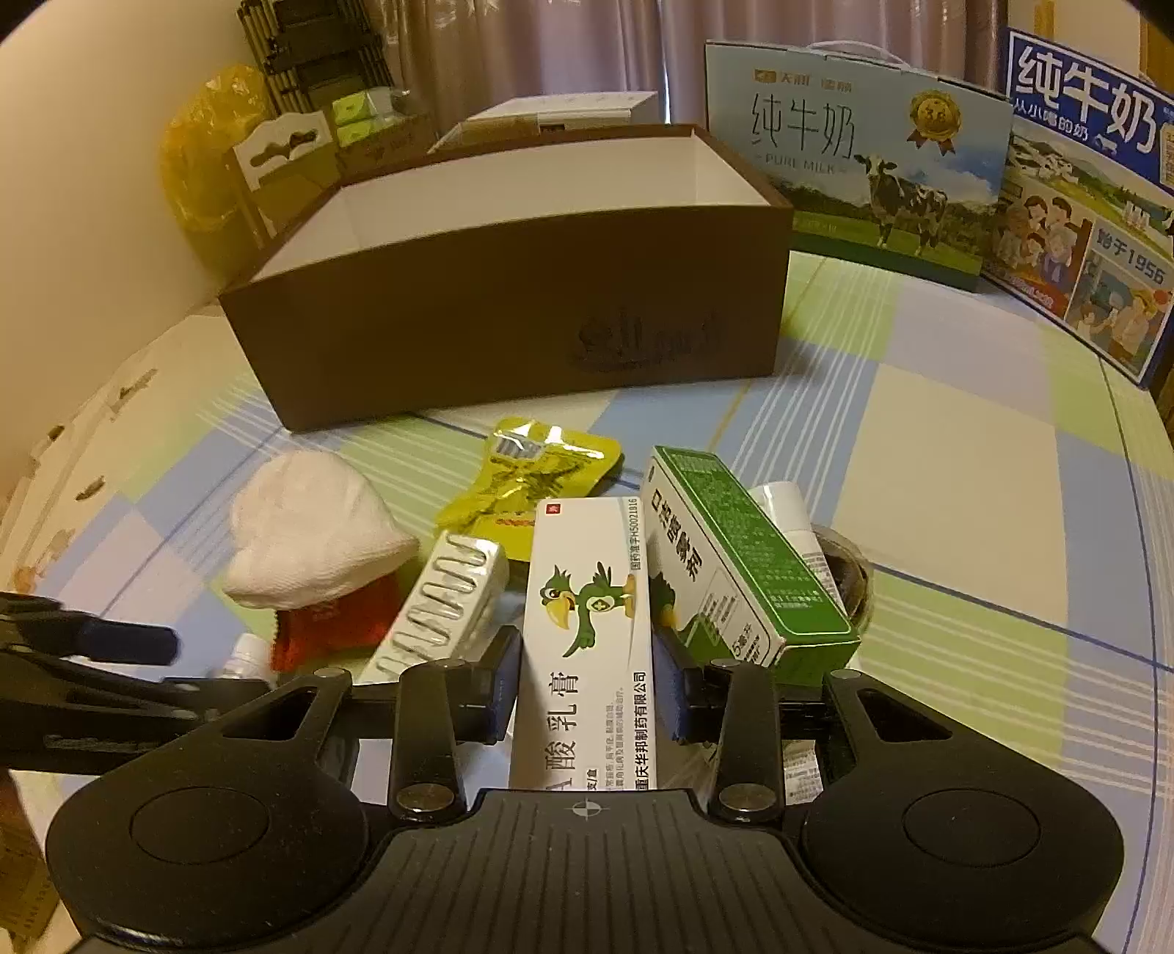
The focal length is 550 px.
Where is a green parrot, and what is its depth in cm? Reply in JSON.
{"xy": [596, 597], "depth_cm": 15.1}
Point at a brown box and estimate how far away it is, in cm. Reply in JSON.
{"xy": [552, 263], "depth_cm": 27.0}
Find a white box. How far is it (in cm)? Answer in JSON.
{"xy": [585, 733], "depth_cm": 12.6}
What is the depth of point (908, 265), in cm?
41.4
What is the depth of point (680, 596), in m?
0.171
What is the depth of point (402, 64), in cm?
134.2
